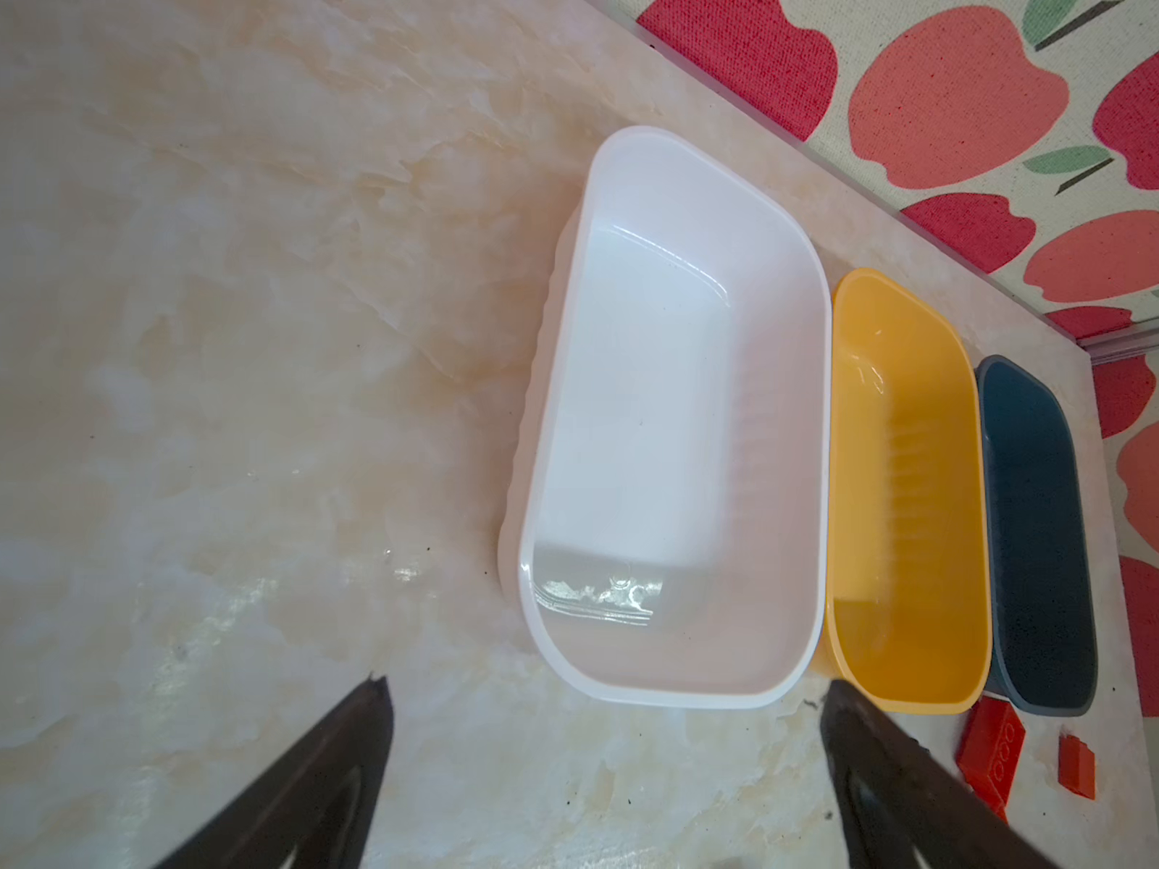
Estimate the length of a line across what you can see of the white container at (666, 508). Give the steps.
Real size ≈ 24.4 cm
Edges: (650, 703), (699, 151)
Apparent size = √((699 - 650)² + (703 - 151)²) = 554 px
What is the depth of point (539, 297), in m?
0.267
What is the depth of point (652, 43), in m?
0.368
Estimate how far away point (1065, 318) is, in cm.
68.3
